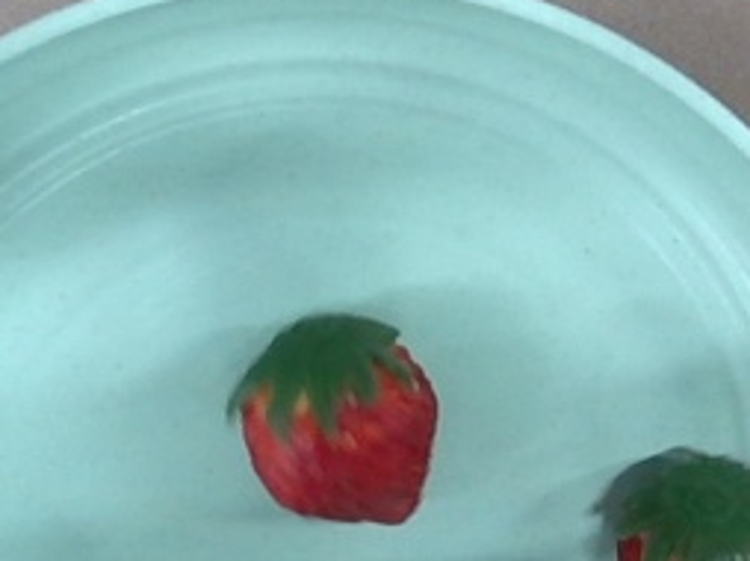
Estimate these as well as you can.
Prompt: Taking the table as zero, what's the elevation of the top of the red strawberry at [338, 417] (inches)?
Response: Approx. 1.0 inches.

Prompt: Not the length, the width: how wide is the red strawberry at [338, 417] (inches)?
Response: Approx. 1.2 inches.

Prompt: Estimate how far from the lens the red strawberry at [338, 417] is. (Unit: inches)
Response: Approx. 6.8 inches.

